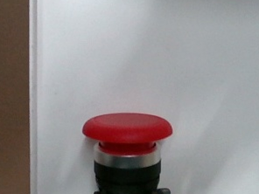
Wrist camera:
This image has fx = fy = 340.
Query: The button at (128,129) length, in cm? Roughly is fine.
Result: 4 centimetres.
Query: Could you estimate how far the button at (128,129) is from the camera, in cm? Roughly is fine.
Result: 14 centimetres.
